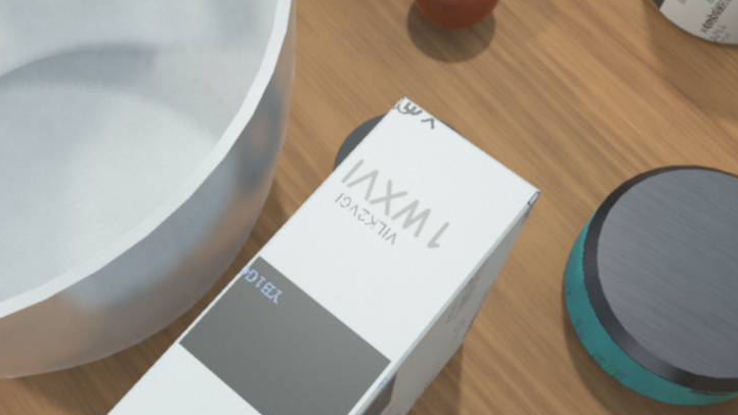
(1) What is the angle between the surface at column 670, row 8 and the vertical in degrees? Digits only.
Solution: 0
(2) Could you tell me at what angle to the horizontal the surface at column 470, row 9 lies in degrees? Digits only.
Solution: 76
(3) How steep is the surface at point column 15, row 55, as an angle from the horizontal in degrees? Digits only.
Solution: 68
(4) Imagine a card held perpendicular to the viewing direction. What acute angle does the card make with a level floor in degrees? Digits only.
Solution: 24
